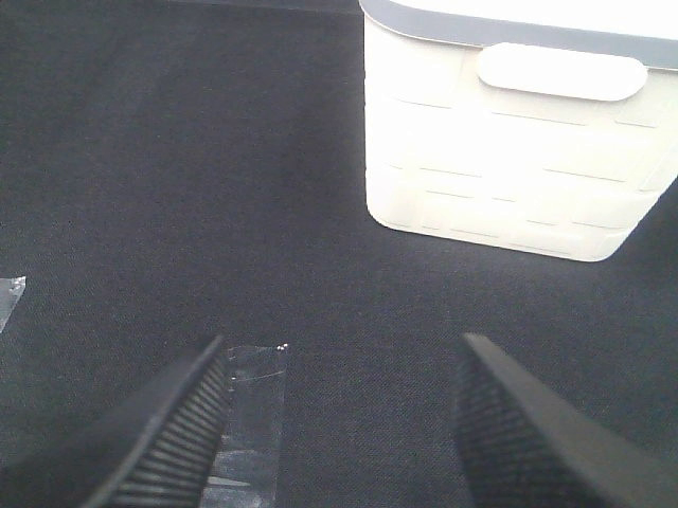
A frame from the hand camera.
Operator: What is the true 3D distance from the surface at [371, 345] to the surface at [540, 72], in centimeters? Leave out the unit.
Robot: 21.4
Operator: Depth estimate for the surface at [540, 72], please. I need it in centimeters. Leave out the unit.
Robot: 30.4
Operator: The surface at [510, 191] or the surface at [158, 415], which one's closer?
Robot: surface at [158, 415]
Operator: How far back from the lens is the surface at [307, 307], in centimeters? Leave out the unit.
Robot: 40.8
Operator: how far away is the surface at [371, 345] from the camera in this shot
I need it in centimeters. Leave out the unit.
Robot: 38.9
Operator: depth of the surface at [263, 286]
I need it in centimeters. Leave out the unit.
Robot: 41.9
Operator: Need depth of the surface at [450, 362] from the camera. I need it in centimeters. Leave out the unit.
Robot: 38.3
Operator: Quick check: how far is the surface at [510, 191] from the surface at [307, 307], in centimeters? Leave out the unit.
Robot: 17.5
